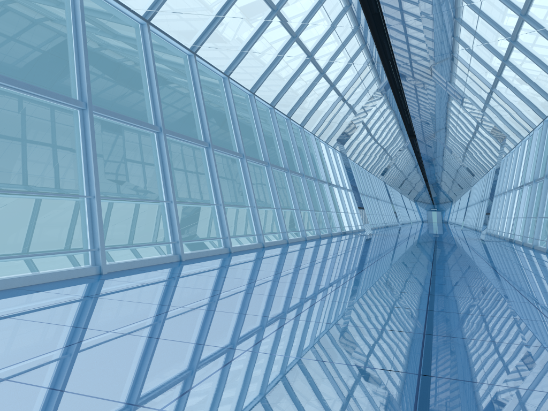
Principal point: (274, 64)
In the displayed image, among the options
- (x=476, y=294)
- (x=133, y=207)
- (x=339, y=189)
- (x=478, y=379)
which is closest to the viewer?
(x=478, y=379)

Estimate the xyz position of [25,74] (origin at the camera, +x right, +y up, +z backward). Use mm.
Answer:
(-27231, -1133, -49634)

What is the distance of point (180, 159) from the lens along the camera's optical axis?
122ft

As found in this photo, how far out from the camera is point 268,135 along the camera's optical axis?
1348 inches

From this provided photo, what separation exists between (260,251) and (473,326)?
22.2ft

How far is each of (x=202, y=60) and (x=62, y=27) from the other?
45.0 meters

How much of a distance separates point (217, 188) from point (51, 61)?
46.0m

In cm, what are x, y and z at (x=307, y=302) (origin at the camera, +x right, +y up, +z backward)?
(33, -229, -437)

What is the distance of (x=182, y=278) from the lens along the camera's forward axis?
565 centimetres

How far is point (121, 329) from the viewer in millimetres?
3151

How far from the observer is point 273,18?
754 cm

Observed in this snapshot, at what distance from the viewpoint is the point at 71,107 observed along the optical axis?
6466 mm

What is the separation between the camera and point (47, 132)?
46.7 meters

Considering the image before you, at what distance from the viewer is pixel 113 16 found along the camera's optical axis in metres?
49.6

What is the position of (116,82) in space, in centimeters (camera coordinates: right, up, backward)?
(-1595, -186, -4586)

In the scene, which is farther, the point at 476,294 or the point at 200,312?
the point at 476,294

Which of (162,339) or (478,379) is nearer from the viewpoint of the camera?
(478,379)

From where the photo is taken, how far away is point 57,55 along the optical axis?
163 feet

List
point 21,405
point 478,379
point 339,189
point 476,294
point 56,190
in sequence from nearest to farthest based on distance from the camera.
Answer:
point 21,405, point 478,379, point 476,294, point 339,189, point 56,190

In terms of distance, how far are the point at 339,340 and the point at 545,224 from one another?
2624 cm

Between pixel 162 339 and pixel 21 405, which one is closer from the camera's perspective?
pixel 21 405

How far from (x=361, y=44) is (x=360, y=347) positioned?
541 centimetres

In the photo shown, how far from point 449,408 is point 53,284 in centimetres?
434
